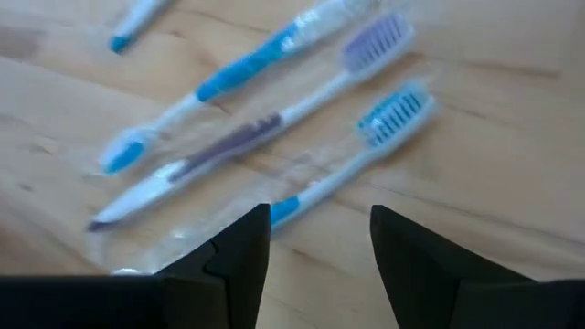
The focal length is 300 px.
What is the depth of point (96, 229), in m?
0.16
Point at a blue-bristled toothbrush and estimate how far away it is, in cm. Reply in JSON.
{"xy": [403, 112], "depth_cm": 11.4}
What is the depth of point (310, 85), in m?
0.14
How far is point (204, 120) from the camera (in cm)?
15.8
